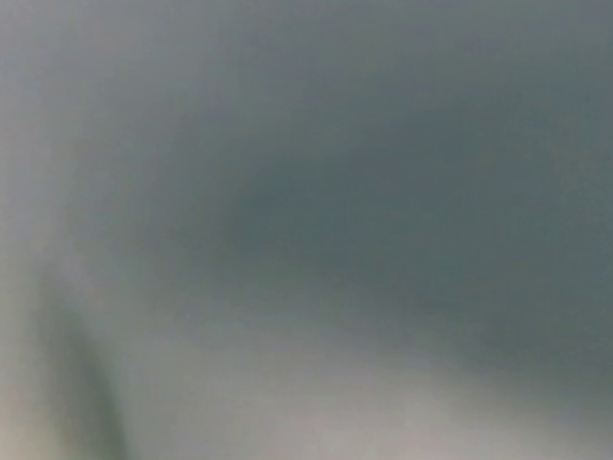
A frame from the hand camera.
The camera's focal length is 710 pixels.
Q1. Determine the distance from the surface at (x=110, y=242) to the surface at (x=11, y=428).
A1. about 33 mm

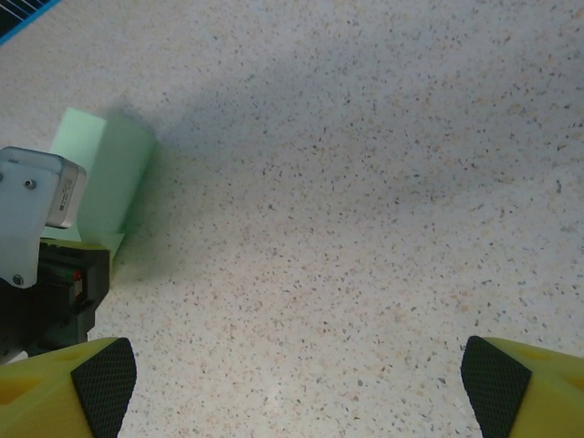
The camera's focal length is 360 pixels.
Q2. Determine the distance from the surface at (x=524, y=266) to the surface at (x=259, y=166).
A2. about 203 mm

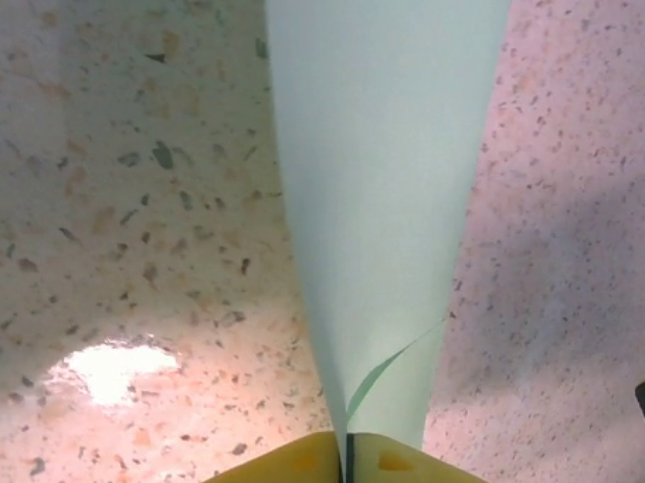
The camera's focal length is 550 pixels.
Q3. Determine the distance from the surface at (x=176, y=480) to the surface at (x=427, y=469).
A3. about 71 mm

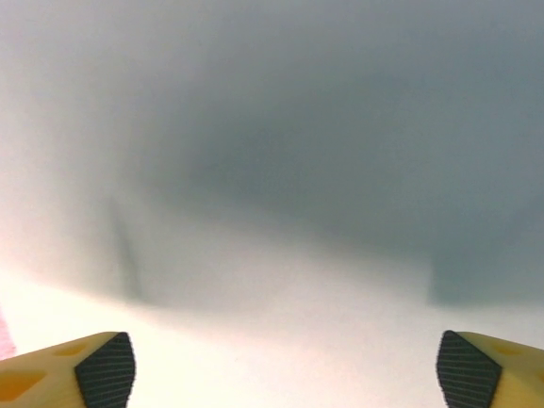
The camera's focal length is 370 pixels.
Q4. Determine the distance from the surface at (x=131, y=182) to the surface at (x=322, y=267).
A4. about 55 mm

